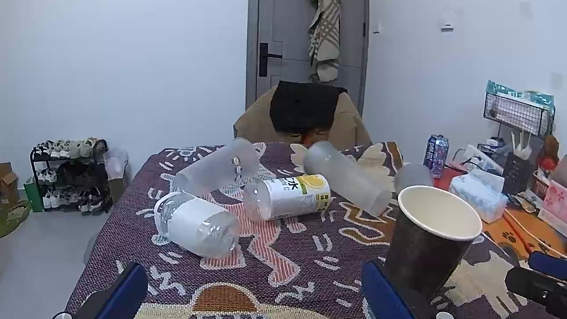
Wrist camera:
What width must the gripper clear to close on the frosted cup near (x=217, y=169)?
The width of the frosted cup near (x=217, y=169) is 6.6 cm.
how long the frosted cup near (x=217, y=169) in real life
Based on the photo, the length of the frosted cup near (x=217, y=169) is estimated at 17.2 cm.
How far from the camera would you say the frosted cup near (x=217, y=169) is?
From the lens, the frosted cup near (x=217, y=169) is about 49.6 cm away.
